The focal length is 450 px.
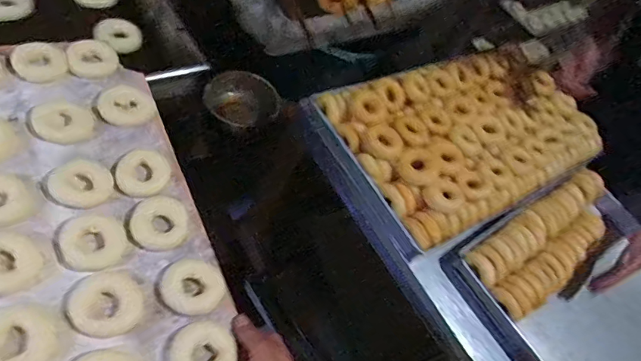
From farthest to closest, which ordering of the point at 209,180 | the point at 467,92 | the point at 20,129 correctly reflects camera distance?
1. the point at 209,180
2. the point at 467,92
3. the point at 20,129

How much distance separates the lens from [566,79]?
3.410 feet

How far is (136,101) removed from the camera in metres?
0.647

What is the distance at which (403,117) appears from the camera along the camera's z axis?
90.0 cm

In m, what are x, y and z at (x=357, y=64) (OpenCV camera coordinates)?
(0.094, -0.293, 1.150)

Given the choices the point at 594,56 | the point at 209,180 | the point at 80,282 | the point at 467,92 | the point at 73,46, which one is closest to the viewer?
the point at 80,282

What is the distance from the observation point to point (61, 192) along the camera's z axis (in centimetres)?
55.1

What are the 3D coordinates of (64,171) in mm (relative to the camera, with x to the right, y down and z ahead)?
(-318, -11, 564)

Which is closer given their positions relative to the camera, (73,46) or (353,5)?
(73,46)

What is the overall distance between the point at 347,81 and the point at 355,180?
1.426 feet

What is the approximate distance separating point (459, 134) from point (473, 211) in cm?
17.7

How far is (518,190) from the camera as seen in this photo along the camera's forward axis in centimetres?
89.7

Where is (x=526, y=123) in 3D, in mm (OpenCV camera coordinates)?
(464, -129, 1022)

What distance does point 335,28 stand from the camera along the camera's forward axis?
1112 mm

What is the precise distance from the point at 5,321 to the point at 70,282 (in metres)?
0.067

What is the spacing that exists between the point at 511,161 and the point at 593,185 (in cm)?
26.0

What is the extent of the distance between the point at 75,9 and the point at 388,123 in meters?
0.656

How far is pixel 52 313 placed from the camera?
18.84 inches

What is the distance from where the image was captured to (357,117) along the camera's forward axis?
871 millimetres

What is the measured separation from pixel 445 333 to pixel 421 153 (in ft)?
1.077

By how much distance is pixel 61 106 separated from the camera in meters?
0.610

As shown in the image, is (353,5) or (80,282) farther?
(353,5)

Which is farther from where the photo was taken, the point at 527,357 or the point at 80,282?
the point at 527,357
